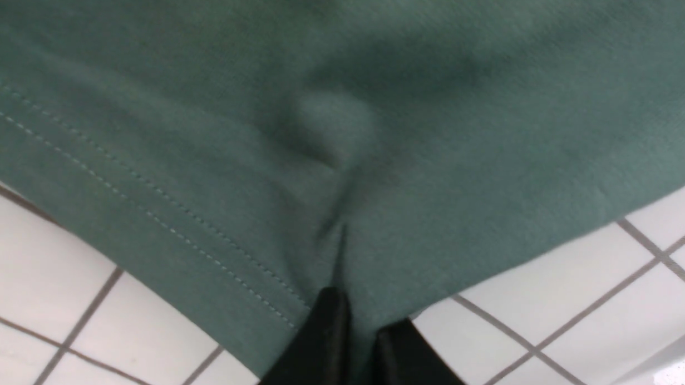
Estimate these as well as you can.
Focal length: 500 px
Q1. What is the distance between the camera and the spot at column 323, row 142 in millimetres?
A1. 104

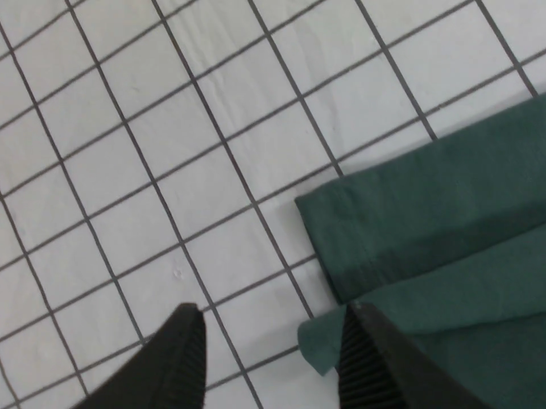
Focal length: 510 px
Q2. What is the distance between the camera and the spot at column 70, row 92 in millimetres?
A2. 307

